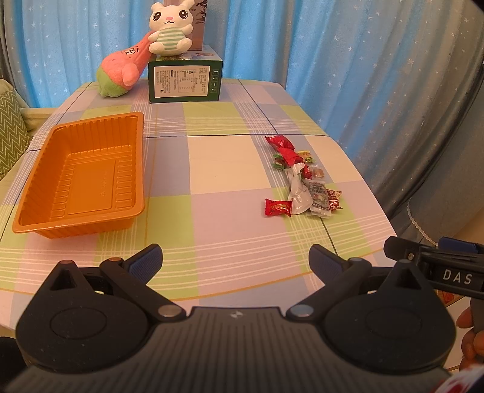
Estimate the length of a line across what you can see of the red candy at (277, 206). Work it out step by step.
Physical size ≈ 4.4 cm
Edge pixels: (265, 206), (291, 208)
Size in pixels = √((291 - 265)² + (208 - 206)²) = 26 px
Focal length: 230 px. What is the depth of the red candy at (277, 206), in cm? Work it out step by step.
Depth = focal length · physical size / size in pixels = 230 · 4.4 / 26 = 38.9 cm
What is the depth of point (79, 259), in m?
0.257
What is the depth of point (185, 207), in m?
0.355
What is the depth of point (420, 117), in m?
0.784
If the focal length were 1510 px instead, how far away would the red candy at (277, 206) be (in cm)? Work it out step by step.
Depth = focal length · physical size / size in pixels = 1510 · 4.4 / 26 = 255.5 cm
